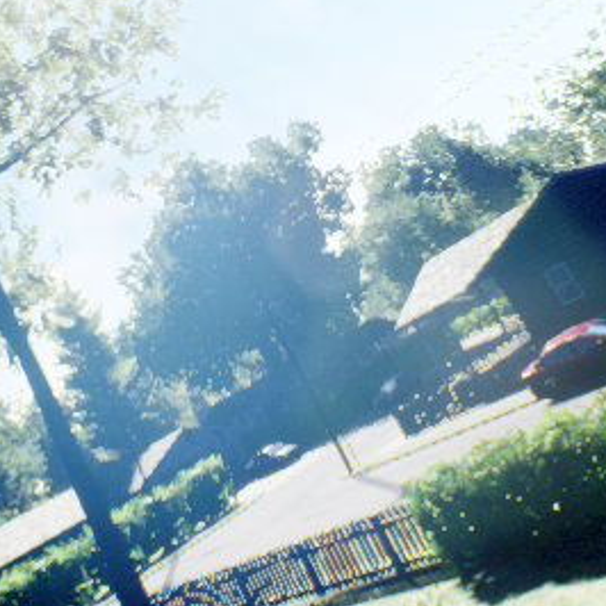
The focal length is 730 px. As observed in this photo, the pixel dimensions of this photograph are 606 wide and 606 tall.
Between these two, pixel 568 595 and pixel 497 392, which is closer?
pixel 568 595

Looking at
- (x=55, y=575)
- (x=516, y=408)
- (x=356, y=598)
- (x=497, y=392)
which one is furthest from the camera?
(x=55, y=575)

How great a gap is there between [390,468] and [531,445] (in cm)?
1752

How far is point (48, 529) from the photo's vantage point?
177ft

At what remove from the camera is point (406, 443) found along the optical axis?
33537 millimetres

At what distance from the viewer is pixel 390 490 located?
85.6 feet

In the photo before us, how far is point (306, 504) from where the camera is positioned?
32.7m

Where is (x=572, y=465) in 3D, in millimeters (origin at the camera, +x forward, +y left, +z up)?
(12848, -4268, -2423)

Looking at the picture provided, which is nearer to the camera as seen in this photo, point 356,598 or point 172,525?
point 356,598

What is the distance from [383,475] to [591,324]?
31.8 feet

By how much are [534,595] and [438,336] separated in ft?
192

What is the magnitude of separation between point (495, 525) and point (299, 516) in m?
17.8

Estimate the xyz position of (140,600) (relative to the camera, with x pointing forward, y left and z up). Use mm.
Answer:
(20002, 4198, -7163)

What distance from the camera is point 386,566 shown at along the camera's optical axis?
17083mm

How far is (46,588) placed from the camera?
124ft

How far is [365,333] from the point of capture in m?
77.7

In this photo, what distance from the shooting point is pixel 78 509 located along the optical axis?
56.8 metres

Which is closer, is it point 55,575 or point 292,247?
point 55,575

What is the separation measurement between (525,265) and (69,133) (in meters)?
20.3

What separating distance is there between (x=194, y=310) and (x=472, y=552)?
2647 inches

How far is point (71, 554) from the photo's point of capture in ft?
130

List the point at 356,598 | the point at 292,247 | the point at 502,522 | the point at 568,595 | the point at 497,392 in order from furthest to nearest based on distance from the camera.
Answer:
the point at 292,247 > the point at 497,392 > the point at 356,598 > the point at 502,522 > the point at 568,595

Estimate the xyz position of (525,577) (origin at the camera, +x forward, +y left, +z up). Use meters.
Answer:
(13.36, -3.54, -4.24)
